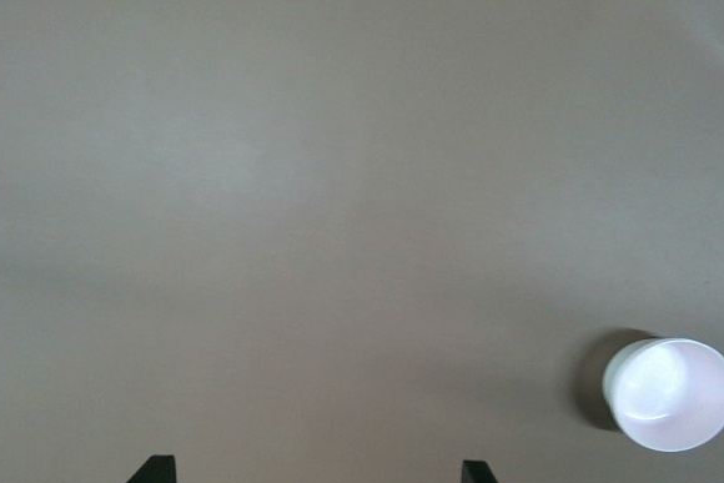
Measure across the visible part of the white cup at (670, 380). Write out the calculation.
True span ≈ 11.9 cm
Opposite edges: (670, 338), (670, 452)
Span in the image = 452 − 338 = 114 px
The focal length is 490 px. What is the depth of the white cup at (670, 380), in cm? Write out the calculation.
Distance from the camera = focal length × true span ÷ span in the image = 490 × 11.9 ÷ 114 = 51.1 cm
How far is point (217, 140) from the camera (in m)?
0.52
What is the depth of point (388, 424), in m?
0.56
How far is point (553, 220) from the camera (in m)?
0.51
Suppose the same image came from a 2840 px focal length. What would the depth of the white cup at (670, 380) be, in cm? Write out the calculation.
Distance from the camera = focal length × true span ÷ span in the image = 2840 × 11.9 ÷ 114 = 296.5 cm
